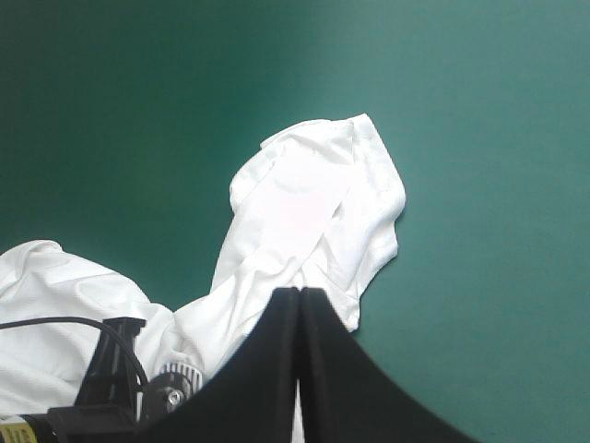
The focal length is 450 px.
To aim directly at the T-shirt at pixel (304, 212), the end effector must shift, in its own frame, down.
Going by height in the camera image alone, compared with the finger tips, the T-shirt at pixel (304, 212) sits higher.
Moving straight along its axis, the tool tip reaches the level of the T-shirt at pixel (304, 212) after 30 cm.
